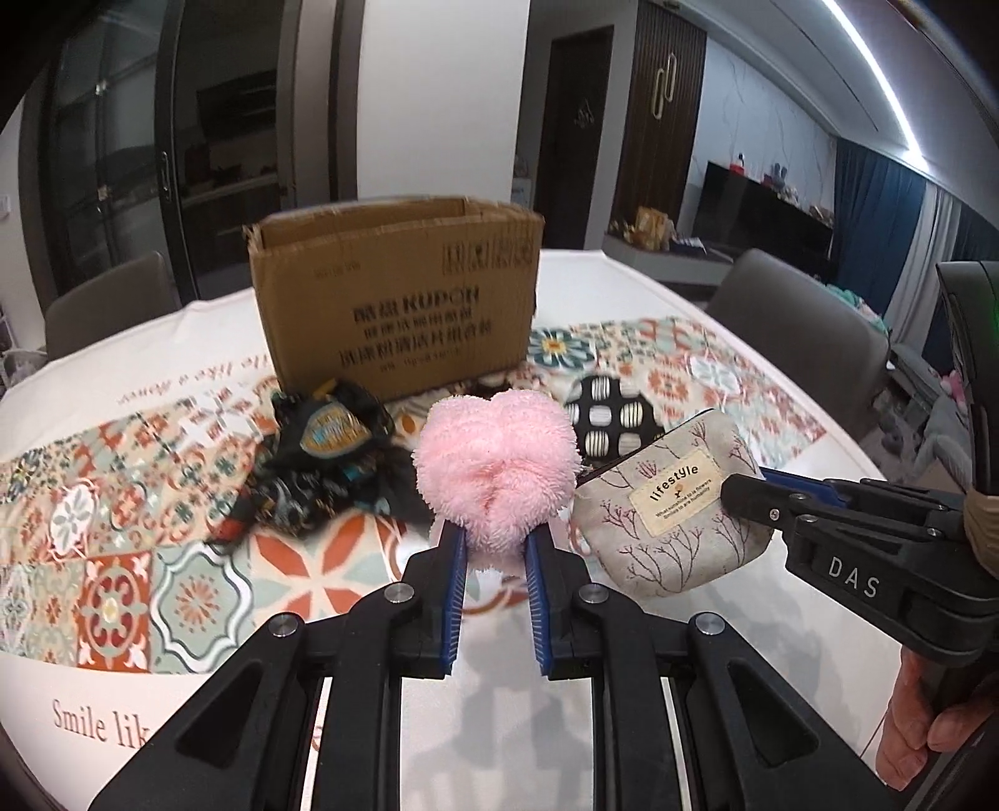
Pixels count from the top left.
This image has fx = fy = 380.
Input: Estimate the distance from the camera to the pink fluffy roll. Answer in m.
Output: Approx. 0.116 m
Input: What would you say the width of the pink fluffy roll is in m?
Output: Approx. 0.050 m
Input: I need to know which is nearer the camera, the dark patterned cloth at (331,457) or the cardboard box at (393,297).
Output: The dark patterned cloth
